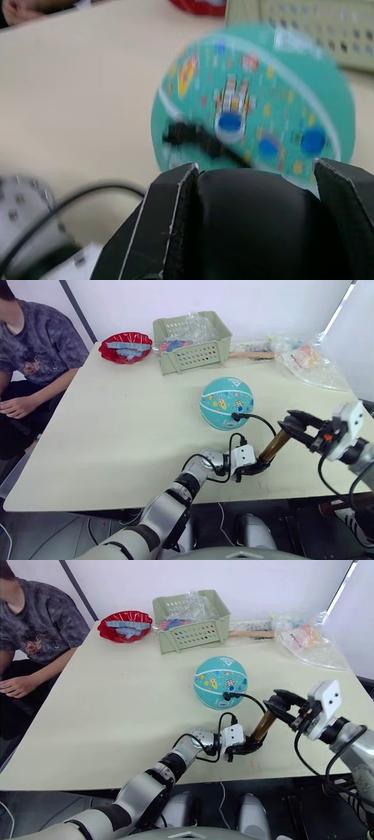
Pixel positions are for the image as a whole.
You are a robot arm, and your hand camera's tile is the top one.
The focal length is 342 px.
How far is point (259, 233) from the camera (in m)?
0.07
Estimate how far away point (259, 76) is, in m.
0.23
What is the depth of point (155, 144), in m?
0.28
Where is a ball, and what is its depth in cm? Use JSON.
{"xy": [254, 111], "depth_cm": 22.6}
